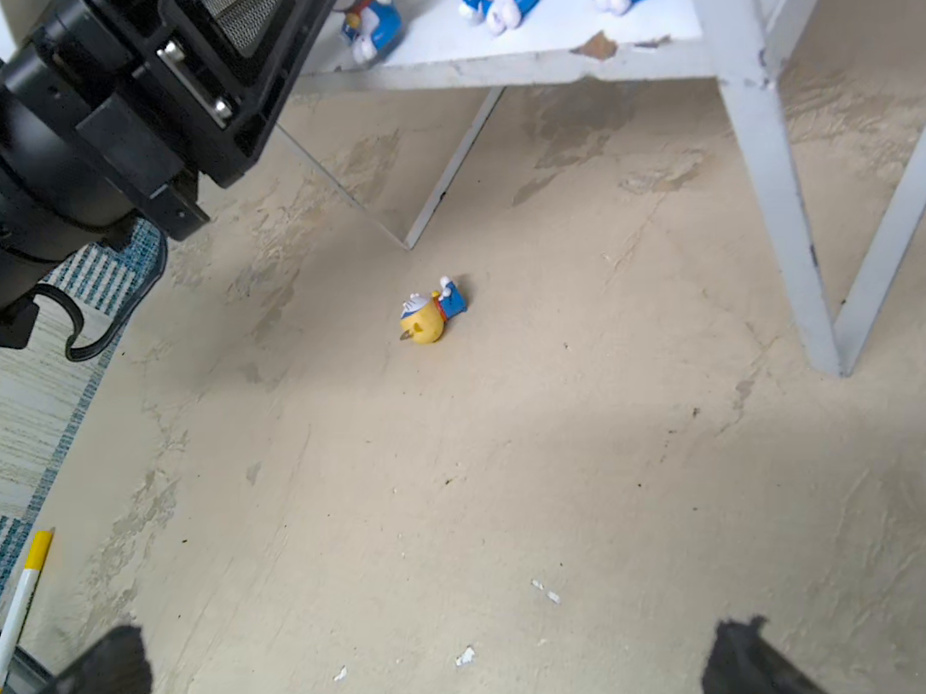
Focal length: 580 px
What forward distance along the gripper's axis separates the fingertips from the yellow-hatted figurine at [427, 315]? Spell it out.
Two hundred sixty-four millimetres
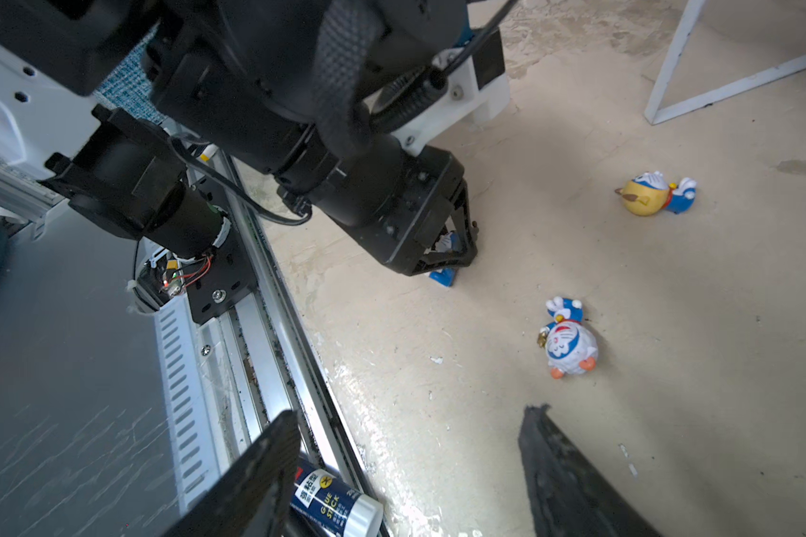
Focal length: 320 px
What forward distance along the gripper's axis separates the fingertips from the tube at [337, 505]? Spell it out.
Fifty-one millimetres
